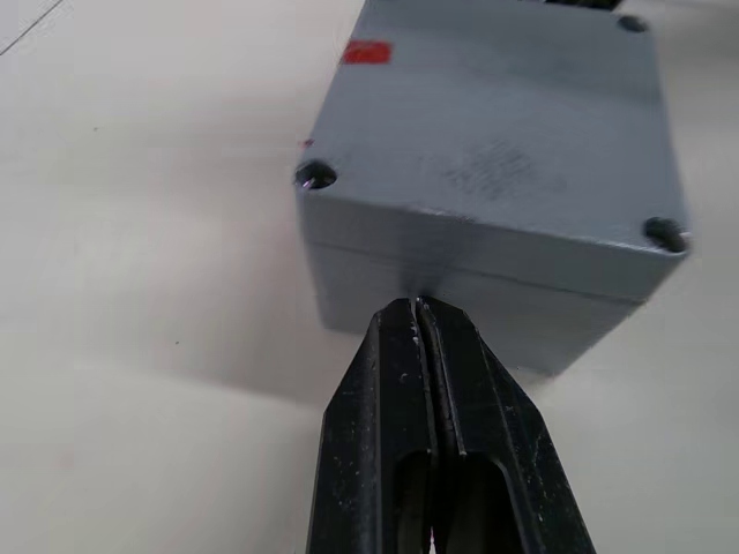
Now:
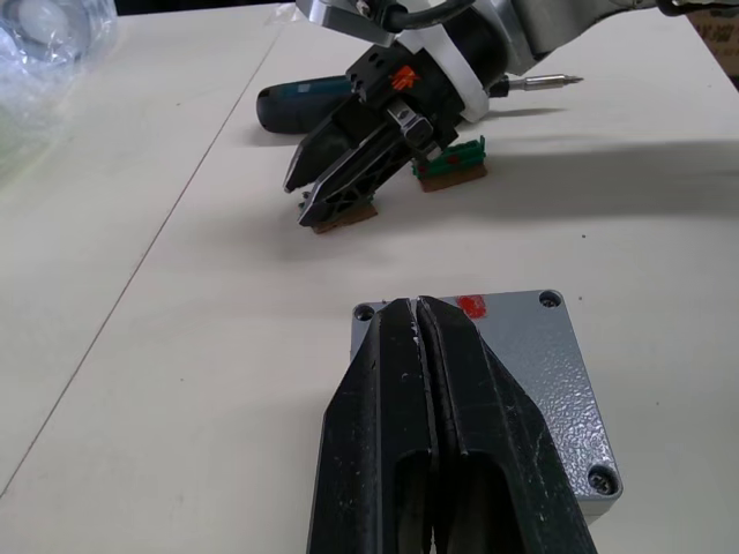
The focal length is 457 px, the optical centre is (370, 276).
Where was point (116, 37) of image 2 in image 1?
out of view
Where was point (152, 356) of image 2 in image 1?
[51, 103]
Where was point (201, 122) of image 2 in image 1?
out of view
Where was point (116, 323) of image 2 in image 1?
[5, 64]
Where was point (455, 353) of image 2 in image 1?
on the gripper
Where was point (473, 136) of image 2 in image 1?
out of view
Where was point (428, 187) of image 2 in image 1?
out of view
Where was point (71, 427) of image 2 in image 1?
out of view
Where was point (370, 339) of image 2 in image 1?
on the gripper
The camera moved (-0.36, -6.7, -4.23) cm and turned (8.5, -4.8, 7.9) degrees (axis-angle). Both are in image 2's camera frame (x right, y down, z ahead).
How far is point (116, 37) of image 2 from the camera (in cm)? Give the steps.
In image 1: out of view, so can't triangulate
Depth ≈ 54.1 cm
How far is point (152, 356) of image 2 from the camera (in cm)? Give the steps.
In image 1: (51, 103)
Lens distortion: small
With the camera's turn undone = (51, 103) rotated by (-8.5, 4.8, -7.9) degrees = (101, 222)
Disparity in y = 222 - 356 = -134 px
Pixels from centre = 222 - 276 = -54 px
Depth = (focal length · move down - pixels from centre · move ahead) / disparity = (457 · (-6.7) - (-54) · (-4.23)) / (-134) = (-3061.9 - 228.42) / (-134) = -3290.32 / (-134) = 24.6 cm
